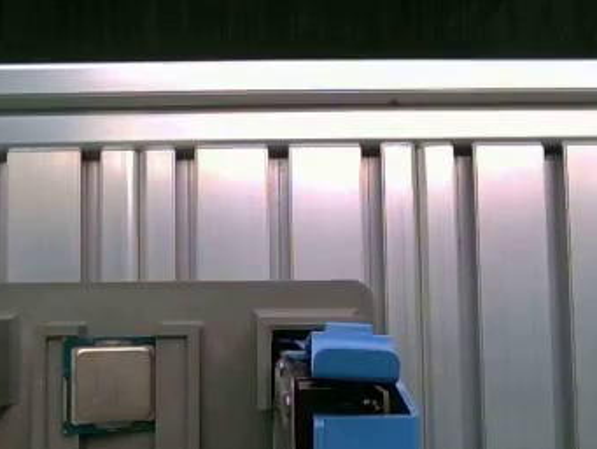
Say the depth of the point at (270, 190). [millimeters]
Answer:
About 294 mm
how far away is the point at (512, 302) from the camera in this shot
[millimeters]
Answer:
About 289 mm
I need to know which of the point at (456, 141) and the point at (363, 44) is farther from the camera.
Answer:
The point at (363, 44)
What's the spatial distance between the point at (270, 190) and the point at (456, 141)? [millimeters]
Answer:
About 82 mm
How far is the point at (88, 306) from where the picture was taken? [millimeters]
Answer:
About 275 mm
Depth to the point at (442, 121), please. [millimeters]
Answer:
About 298 mm
